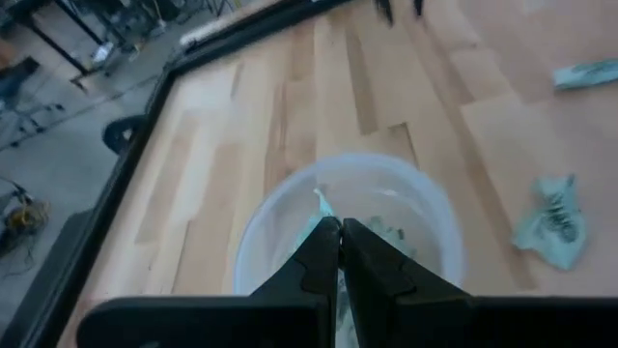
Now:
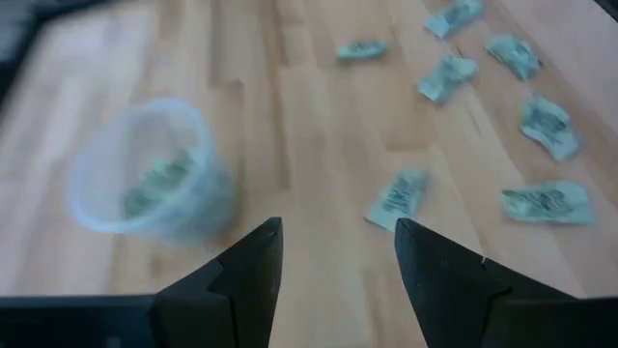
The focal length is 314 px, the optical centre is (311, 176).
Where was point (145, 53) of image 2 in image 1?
[278, 98]
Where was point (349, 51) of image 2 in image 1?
[573, 76]
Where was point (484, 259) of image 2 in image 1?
on the gripper
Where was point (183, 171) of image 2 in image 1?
hidden
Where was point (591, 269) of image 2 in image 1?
out of view
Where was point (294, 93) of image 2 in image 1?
[493, 135]
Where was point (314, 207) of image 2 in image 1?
hidden
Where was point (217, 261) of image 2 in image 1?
on the gripper
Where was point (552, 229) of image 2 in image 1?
out of view
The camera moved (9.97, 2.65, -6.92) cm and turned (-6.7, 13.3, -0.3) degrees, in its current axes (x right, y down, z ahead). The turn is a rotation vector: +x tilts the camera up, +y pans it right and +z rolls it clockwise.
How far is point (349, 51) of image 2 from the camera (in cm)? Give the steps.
Match in image 1: (573, 76)
Lens distortion: small
Corrected for the turn = (573, 76) rotated by (6.7, -13.3, 0.3) degrees = (476, 53)
Disparity in x = 476 - 349 = 127 px
Pixels from centre = 476 - 311 = 165 px
Depth = (focal length * move right - pixels from centre * move ahead) / disparity = (314 * 9.97 - 165 * (-6.92)) / 127 = (3130.58 - (-1141.8)) / 127 = 4272.38 / 127 = 33.6 cm
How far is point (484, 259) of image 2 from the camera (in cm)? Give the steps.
Match in image 1: it moves with the camera, so can't triangulate
Estimated depth ≈ 7.4 cm
